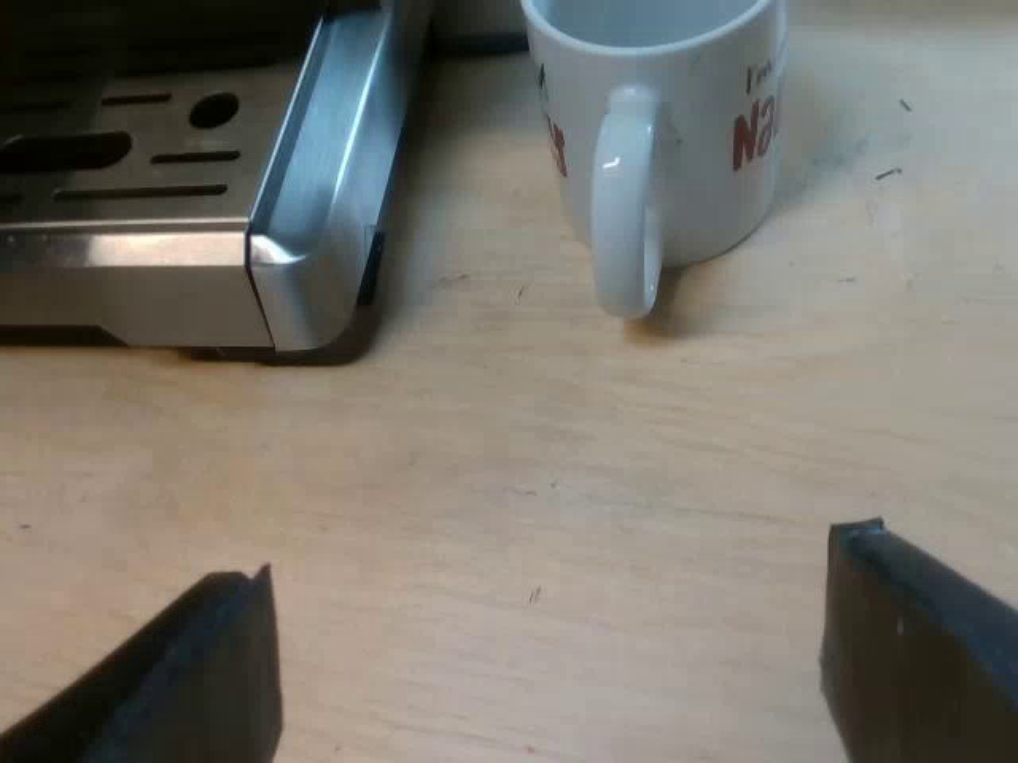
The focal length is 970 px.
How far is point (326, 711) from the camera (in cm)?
28.6
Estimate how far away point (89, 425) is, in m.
0.36
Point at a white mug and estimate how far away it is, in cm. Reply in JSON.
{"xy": [660, 120], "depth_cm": 28.8}
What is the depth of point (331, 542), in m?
0.32
